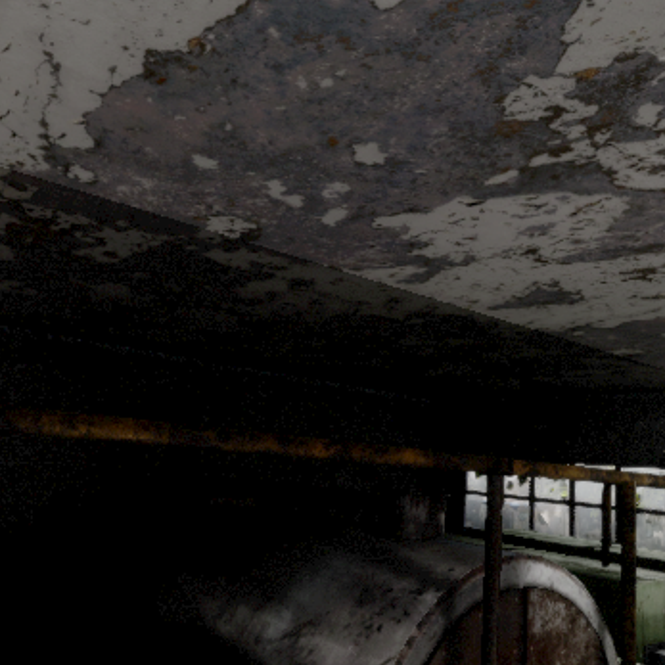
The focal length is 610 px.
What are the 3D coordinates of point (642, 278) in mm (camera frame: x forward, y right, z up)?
(7648, 3715, 609)

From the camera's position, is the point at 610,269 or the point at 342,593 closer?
the point at 342,593

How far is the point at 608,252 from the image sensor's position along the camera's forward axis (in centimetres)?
686

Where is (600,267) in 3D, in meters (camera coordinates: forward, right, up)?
(7.34, 3.09, 0.72)

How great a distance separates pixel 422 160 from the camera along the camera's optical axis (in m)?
5.12

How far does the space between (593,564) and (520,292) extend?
228 inches

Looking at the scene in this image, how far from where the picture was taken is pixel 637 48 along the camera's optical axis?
3.73 metres

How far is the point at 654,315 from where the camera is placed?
9.18m

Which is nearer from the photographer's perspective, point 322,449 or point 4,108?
point 322,449

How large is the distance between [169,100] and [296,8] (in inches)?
53.6

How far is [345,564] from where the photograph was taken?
5.85 metres

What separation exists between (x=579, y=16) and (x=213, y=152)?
9.47 ft

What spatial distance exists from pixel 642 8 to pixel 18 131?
451 cm

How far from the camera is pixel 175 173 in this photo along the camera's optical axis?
561 centimetres

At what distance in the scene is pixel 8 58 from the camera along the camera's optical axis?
4096 millimetres

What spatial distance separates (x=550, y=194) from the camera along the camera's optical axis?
5596mm

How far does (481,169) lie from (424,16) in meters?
1.87

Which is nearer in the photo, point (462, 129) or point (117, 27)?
point (117, 27)

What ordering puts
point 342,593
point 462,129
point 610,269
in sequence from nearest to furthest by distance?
point 462,129 → point 342,593 → point 610,269

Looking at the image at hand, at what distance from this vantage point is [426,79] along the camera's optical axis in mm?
4100

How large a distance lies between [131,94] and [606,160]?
143 inches

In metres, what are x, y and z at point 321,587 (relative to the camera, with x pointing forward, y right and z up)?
(5.66, -0.12, -2.43)

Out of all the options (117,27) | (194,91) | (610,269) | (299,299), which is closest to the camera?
(117,27)
